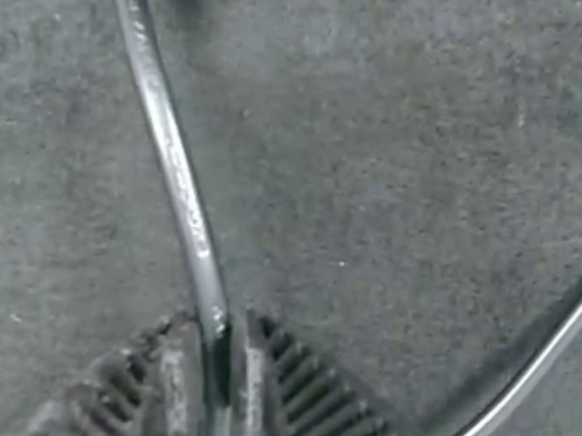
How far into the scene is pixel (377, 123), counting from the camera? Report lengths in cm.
approx. 16.9 cm

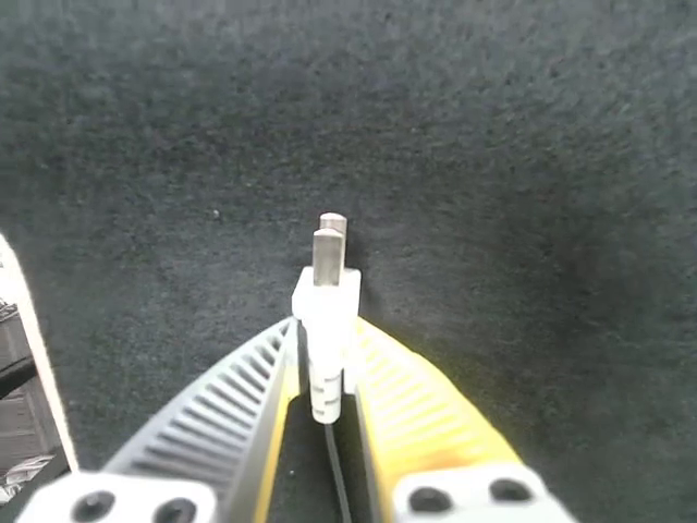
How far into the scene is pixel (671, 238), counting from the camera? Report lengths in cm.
approx. 13.8 cm

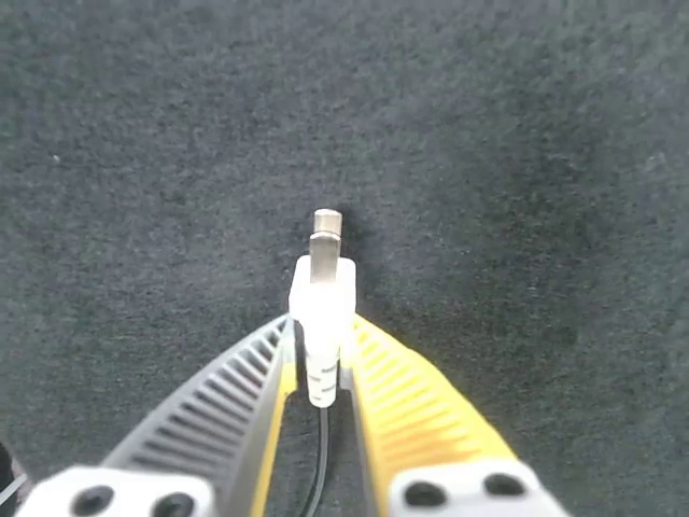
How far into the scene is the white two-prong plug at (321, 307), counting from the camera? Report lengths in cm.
approx. 11.4 cm

